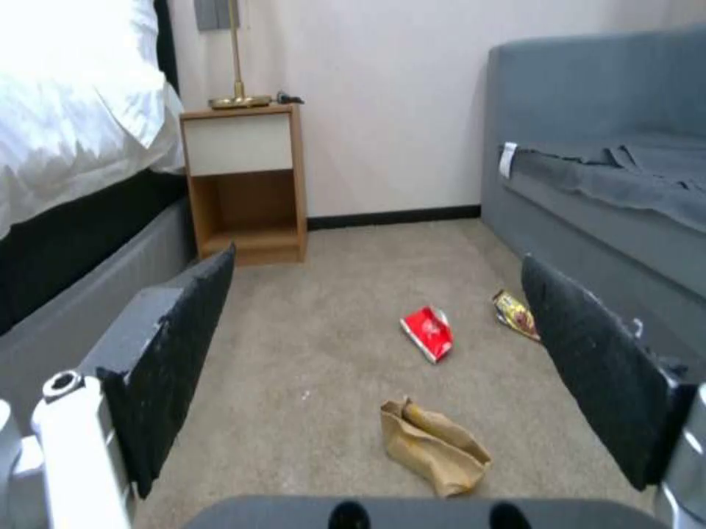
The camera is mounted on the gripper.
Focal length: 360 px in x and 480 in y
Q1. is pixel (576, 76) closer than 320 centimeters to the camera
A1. Yes.

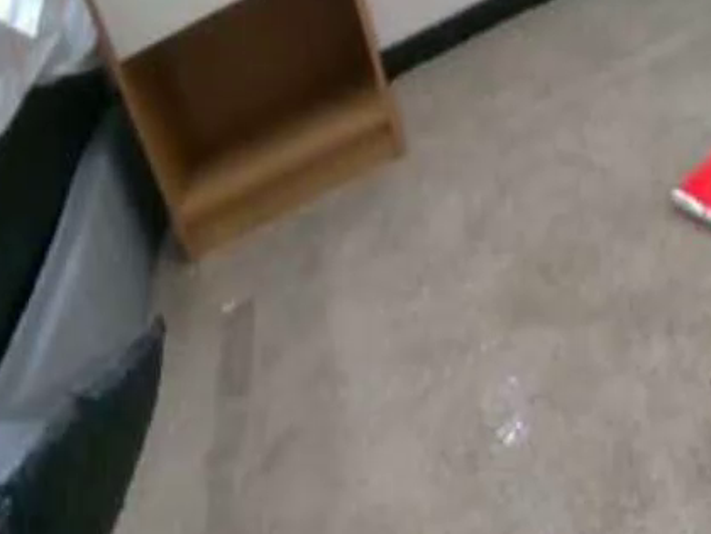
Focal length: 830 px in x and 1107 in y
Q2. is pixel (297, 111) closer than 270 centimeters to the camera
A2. Yes.

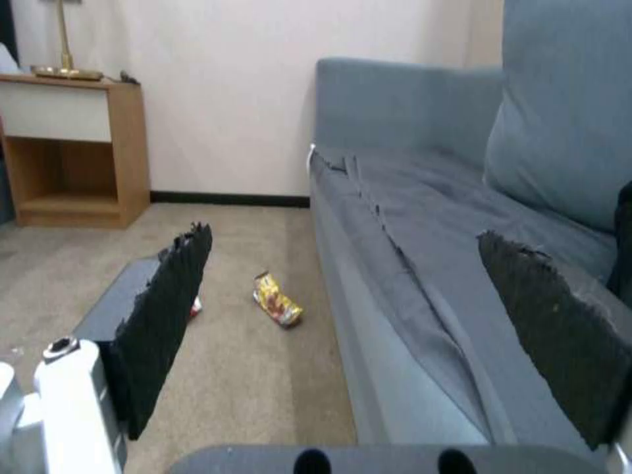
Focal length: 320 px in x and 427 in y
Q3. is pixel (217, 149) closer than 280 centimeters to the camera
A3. Yes.

